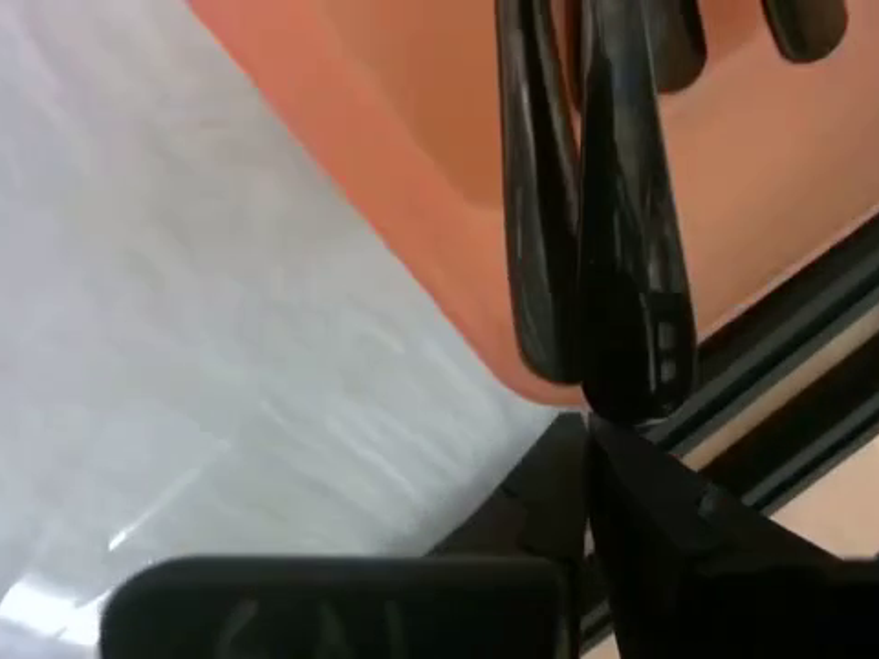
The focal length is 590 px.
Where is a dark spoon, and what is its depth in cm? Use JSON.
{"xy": [638, 326], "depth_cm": 8.6}
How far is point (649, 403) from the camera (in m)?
0.088
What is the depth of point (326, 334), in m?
0.152
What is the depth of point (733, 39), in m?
0.137
